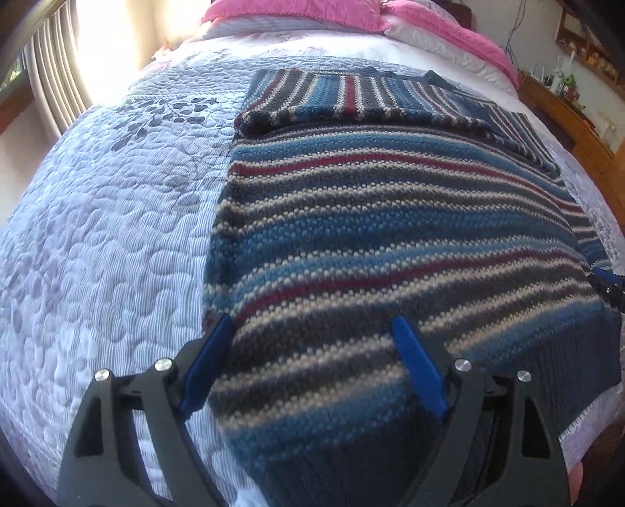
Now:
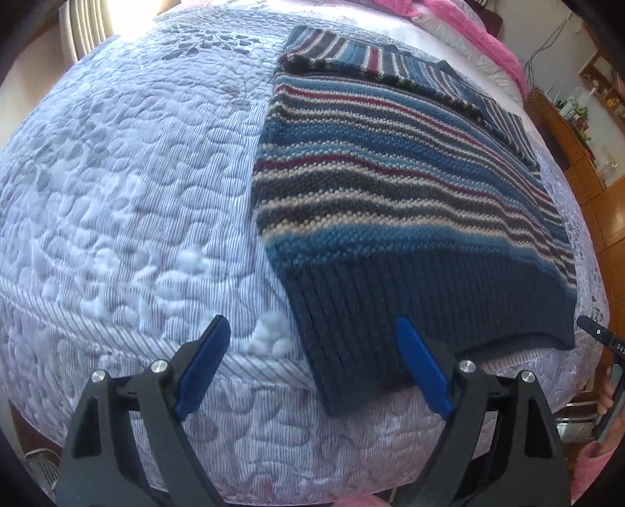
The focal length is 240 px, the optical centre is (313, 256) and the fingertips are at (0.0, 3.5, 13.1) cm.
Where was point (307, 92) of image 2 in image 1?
[266, 167]
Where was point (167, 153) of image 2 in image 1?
[110, 297]
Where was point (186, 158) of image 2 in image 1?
[130, 303]
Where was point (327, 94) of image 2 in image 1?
[292, 162]
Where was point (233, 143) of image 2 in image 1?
[179, 271]
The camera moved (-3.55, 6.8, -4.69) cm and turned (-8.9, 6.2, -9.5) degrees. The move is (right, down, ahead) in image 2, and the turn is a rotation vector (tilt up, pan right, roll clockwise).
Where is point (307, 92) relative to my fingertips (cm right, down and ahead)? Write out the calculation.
In image 1: (266, 167)
Lens distortion: large, but it mostly cancels out here
Corrected for the turn = (266, 167) rotated by (8.9, -6.2, 9.5) degrees = (254, 109)
Shift in x = 254 − 307 = -53 px
Pixels from centre = 254 − 313 = -59 px
Depth = (focal length × move right − pixels from centre × move ahead) ÷ shift = (240 × (-3.55) − (-59) × (-4.69)) ÷ (-53) = (-852 − 276.71) ÷ (-53) = -1128.71 ÷ (-53) = 21.3 cm
Right of the camera ≈ -0.6 cm
Down from the camera ≈ -17.6 cm
From the fingertips = (right, down, depth) − fingertips = (-0.6, -17.6, 21.3) − (0.0, 3.5, 13.1) = (-0.6, -21.1, 8.2) cm
Between the fingers? no
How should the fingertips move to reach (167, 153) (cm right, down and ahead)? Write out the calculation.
In image 1: (110, 297)
Lens distortion: too large to triangulate
Estimated depth ≈ 15.1 cm
Right of the camera ≈ -11.5 cm
Down from the camera ≈ -8.2 cm
From the fingertips = (right, down, depth) − fingertips = (-11.5, -8.2, 15.1) − (0.0, 3.5, 13.1) = (-11.5, -11.7, 2.0) cm
Between the fingers? no
